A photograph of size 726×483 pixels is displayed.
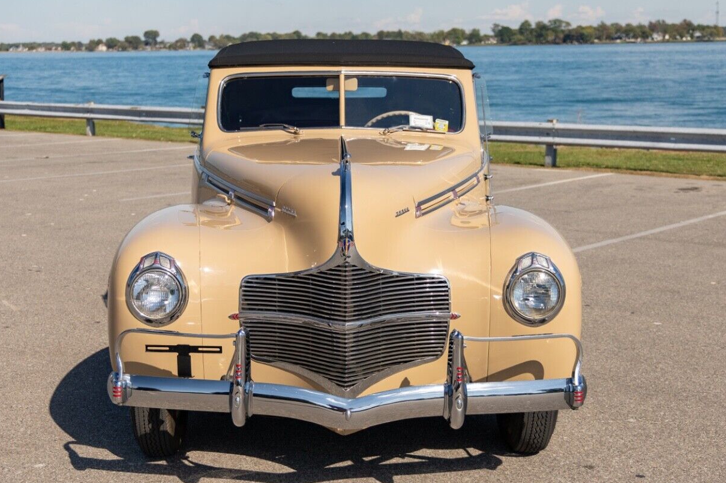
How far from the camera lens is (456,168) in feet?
16.2

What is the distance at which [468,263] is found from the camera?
412 centimetres

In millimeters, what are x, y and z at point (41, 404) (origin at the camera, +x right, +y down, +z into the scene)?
(-1663, 844, 5068)

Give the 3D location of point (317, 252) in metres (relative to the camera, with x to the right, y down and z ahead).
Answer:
(-0.18, 0.05, 4.02)

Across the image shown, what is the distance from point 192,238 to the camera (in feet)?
13.8

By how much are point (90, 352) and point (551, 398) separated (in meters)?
3.16

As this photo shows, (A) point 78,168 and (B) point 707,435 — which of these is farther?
(A) point 78,168

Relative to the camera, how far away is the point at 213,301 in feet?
13.3

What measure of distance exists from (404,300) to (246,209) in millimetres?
970

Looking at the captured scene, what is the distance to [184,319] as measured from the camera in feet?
13.3

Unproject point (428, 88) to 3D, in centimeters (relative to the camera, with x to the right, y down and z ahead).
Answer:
(38, -90, 578)

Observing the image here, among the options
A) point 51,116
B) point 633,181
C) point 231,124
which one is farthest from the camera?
point 51,116

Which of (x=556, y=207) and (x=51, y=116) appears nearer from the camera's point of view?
(x=556, y=207)

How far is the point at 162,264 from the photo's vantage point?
407 cm

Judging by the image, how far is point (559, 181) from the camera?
45.4ft

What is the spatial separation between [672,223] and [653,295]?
329 cm

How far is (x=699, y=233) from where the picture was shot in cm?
986

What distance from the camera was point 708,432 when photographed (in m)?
4.70

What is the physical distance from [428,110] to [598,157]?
1191cm

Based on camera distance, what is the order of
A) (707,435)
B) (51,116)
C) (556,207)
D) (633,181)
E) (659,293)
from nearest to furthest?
(707,435) < (659,293) < (556,207) < (633,181) < (51,116)

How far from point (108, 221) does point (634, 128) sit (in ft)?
28.3

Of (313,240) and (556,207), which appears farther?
(556,207)

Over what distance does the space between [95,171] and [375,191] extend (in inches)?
458
